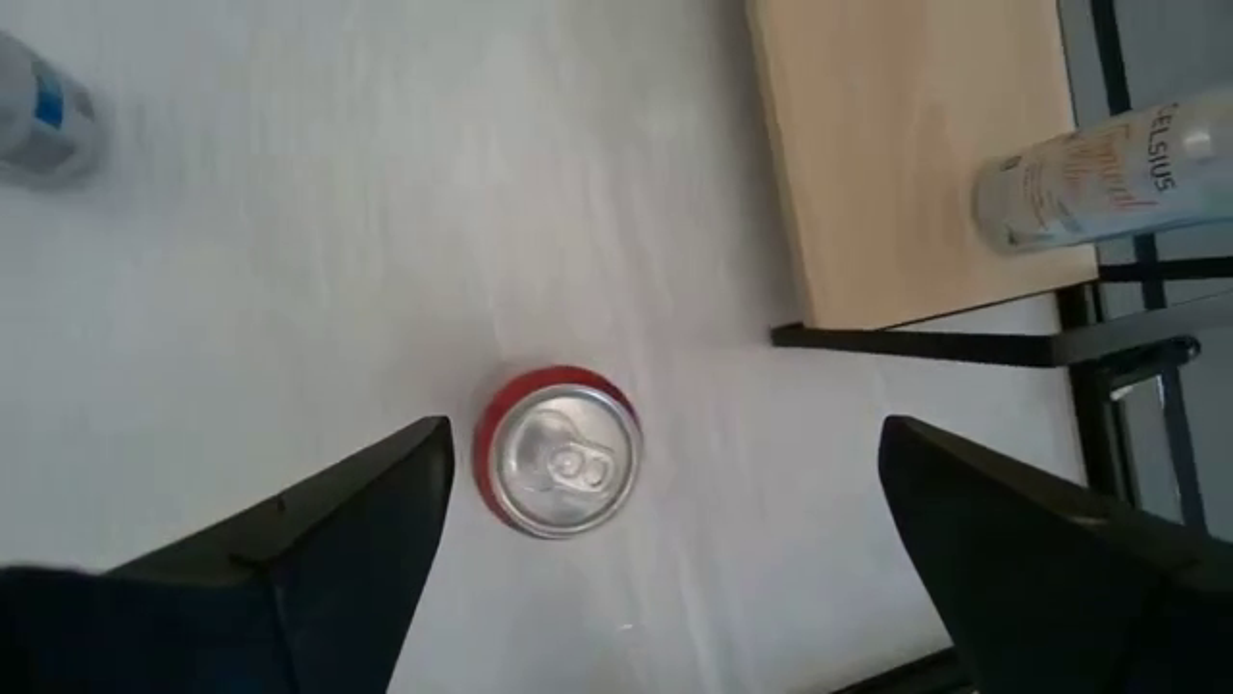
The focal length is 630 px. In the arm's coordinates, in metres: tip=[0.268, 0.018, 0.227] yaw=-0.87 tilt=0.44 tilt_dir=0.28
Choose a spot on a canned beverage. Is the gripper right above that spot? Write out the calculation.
Canned beverage: pixel (559, 432)
Going straight down, the gripper lands at: (583, 405)
Error right in the image ≈ -0.008 m
Error up in the image ≈ -0.010 m
Image right, in the arm's axes = (cos(yaw), sin(yaw)) = (cos(-0.87), sin(-0.87)) = (0.645, -0.764)
Image up, in the arm's axes = (-sin(yaw), cos(yaw)) = (0.764, 0.645)
Move = error right × image right + error up × image up = -0.008 × (0.645, -0.764) + (-0.010) × (0.764, 0.645) = (-0.013, 0.000) m
Target = tip + move = (0.268, 0.018) + (-0.013, 0.000) = (0.255, 0.018) m
Distance to move = √((-0.013)² + 0.000²) = 0.013 m
Lined up (within 0.02 m)? 0.013 < 0.02, so yes
